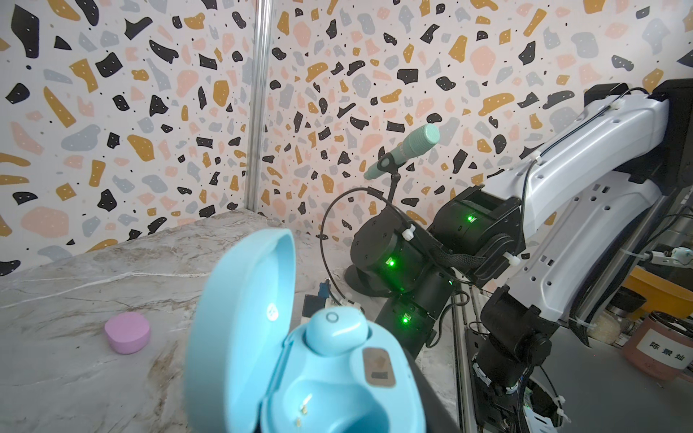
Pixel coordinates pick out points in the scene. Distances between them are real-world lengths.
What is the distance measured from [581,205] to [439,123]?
400mm

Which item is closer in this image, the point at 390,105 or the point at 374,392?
the point at 374,392

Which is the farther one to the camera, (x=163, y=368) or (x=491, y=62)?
(x=491, y=62)

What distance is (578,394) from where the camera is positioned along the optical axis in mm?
428

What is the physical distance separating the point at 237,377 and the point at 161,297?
1.539ft

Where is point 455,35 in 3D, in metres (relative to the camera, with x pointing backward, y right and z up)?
(-0.587, 0.277, 0.439)

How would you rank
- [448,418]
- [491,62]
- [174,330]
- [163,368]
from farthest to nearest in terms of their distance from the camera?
[491,62]
[174,330]
[163,368]
[448,418]

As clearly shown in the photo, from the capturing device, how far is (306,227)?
0.864 metres

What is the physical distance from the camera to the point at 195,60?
58.0 cm

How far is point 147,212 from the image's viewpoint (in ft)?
1.922

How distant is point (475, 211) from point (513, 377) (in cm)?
29.0

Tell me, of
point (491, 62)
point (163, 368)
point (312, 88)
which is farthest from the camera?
point (312, 88)

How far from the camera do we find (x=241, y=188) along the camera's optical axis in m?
0.855

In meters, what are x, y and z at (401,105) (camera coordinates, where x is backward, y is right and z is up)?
(-0.663, 0.164, 0.317)

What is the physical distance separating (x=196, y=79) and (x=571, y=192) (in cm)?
75.8

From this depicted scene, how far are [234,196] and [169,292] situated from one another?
459mm

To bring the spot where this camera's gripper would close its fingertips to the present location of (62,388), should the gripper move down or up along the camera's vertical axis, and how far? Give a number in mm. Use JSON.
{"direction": "down", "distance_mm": 116}

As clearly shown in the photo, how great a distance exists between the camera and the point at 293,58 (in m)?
0.724

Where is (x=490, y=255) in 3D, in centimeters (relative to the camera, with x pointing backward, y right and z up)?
(-23.5, 14.4, -2.4)

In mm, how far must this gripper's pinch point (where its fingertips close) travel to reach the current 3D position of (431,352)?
417

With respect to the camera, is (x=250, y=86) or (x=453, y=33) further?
(x=250, y=86)

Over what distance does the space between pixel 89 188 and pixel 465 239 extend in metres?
0.668

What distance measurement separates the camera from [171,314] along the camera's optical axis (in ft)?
1.283

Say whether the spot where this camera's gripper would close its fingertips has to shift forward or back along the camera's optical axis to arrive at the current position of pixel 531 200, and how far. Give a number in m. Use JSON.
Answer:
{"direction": "forward", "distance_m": 0.148}

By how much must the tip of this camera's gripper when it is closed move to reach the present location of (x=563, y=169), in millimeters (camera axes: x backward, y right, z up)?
(-153, 228, 108)

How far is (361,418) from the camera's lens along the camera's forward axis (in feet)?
0.198

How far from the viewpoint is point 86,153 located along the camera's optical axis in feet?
1.491
